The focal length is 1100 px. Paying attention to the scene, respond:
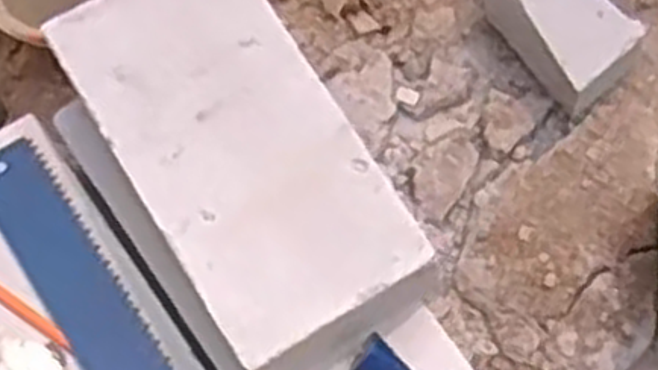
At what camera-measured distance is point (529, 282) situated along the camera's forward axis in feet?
4.376

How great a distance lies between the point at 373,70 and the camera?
1476mm

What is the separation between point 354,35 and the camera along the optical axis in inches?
58.90

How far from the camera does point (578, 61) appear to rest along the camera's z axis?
133.8 cm

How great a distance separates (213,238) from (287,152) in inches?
4.14

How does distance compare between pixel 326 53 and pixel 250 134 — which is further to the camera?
pixel 326 53

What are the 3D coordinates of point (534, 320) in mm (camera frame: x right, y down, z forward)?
(250, 166, 1326)

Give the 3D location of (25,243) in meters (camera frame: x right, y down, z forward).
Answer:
(-0.303, 0.060, 1.179)

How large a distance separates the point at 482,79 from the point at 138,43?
1.694 ft

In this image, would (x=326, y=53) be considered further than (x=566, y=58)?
Yes

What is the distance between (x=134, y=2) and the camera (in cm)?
113.3

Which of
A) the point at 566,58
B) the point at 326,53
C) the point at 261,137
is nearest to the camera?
the point at 261,137

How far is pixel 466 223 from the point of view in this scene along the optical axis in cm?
138.9

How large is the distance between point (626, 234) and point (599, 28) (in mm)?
262

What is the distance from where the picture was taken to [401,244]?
101.2 cm

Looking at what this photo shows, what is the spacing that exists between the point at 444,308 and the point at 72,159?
484mm

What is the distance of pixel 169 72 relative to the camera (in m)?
1.089

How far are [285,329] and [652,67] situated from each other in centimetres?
69.1

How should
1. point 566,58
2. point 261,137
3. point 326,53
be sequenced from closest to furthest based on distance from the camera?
point 261,137 → point 566,58 → point 326,53

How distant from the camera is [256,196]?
3.449 ft

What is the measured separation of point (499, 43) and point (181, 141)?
1.858ft

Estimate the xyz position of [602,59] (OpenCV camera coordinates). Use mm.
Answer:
(338, -156, 1337)
